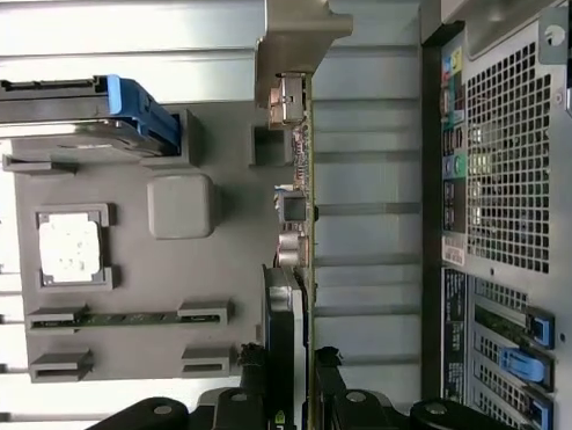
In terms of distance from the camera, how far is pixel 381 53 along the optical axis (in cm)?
35.0

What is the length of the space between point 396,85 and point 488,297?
0.548ft

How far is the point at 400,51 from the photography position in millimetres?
350

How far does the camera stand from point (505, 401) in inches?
10.96

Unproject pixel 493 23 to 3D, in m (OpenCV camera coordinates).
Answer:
(0.120, -0.110, 0.270)

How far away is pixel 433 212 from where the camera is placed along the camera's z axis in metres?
0.340

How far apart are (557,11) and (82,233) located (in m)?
0.307

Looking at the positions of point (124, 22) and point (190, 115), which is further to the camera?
point (124, 22)

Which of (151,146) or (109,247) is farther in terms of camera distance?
(109,247)

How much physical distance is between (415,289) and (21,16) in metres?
0.368

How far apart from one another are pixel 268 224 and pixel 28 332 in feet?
0.624

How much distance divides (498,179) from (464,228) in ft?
0.168

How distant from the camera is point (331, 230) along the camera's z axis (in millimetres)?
355

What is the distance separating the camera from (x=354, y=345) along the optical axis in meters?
0.359

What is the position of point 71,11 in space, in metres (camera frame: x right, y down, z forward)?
(-0.163, -0.155, 0.340)

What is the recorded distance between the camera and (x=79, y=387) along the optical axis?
350 millimetres

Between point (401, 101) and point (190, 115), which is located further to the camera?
point (401, 101)

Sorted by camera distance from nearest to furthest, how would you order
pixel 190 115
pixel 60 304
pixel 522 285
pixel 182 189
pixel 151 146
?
1. pixel 182 189
2. pixel 522 285
3. pixel 151 146
4. pixel 190 115
5. pixel 60 304

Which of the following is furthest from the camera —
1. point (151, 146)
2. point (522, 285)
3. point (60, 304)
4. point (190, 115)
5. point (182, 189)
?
point (60, 304)

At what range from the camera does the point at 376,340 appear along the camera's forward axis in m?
0.359

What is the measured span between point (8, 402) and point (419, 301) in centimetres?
33.7

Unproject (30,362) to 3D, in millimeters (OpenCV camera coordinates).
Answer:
(-199, 115, 341)

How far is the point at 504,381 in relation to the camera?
27.5 centimetres
